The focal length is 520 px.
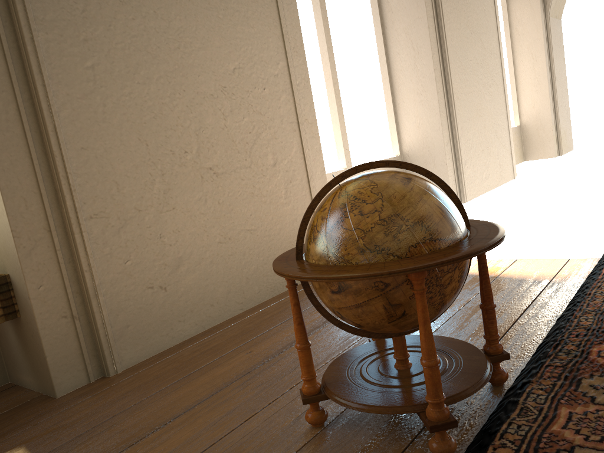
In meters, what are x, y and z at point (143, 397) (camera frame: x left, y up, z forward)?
(1.17, -1.19, 3.87)

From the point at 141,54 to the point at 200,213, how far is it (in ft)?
5.15

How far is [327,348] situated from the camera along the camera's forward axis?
417 centimetres

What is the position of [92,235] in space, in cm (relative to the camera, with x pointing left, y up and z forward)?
(174, 1, 434)

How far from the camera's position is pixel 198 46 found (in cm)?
528

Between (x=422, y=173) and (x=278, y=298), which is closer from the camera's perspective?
(x=422, y=173)

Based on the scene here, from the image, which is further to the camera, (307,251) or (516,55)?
(516,55)

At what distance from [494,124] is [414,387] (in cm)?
1024

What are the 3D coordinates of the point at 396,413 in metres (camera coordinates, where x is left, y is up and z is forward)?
(-0.47, -0.88, 2.61)

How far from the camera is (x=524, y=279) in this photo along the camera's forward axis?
498 centimetres

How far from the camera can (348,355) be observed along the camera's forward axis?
335 cm

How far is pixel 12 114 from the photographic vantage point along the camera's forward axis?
397 cm

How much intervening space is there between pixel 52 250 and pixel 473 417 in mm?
3328

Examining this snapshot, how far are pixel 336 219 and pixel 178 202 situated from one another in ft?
9.00

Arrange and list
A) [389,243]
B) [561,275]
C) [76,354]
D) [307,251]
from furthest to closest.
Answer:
[561,275] → [76,354] → [307,251] → [389,243]

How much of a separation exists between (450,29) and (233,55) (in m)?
6.08

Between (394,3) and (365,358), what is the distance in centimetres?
844

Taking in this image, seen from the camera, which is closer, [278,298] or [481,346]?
[481,346]

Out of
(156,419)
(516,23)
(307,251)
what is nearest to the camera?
(307,251)

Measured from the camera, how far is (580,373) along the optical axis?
3034 mm

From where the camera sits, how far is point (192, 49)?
5.22 meters

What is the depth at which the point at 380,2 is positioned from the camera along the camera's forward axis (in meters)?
10.0

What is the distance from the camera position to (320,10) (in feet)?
28.1
